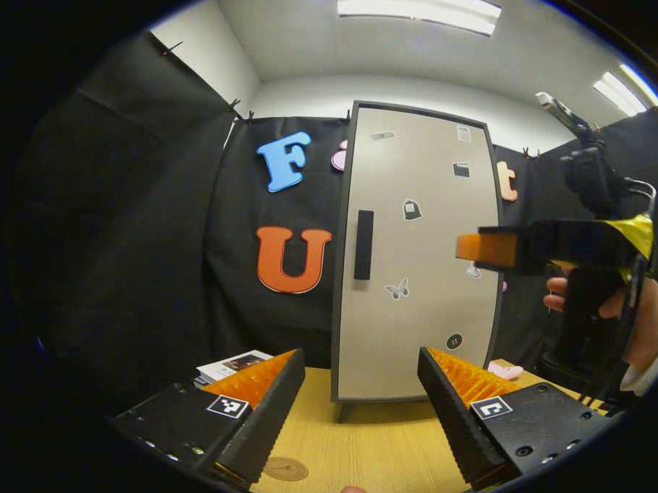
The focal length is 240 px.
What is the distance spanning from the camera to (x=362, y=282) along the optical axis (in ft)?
1.44

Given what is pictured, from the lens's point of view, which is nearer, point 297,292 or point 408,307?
point 408,307

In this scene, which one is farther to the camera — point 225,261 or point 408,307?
point 225,261

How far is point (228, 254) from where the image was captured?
884 mm

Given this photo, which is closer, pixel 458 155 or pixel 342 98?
pixel 458 155

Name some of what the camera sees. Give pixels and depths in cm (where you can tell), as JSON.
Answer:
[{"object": "cabinet", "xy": [418, 276], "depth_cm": 43.2}, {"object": "wooden table", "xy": [371, 451]}, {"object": "round coaster", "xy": [284, 467]}]

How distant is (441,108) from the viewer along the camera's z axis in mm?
1181

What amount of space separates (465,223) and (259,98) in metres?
1.90

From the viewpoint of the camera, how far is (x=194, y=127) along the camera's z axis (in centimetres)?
73.1

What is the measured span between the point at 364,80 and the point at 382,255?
1761 millimetres

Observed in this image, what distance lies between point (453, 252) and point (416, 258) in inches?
3.33

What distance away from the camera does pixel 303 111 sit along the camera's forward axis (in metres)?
1.35

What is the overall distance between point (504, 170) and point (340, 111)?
3.533 ft

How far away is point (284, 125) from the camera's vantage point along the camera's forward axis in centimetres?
105.3

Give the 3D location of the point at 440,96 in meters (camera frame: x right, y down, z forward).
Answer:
(0.737, -1.245, 1.194)

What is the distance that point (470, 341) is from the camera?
405 millimetres

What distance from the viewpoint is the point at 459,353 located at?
0.41 m

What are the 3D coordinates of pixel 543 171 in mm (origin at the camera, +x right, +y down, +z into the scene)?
(1197, -512, 834)
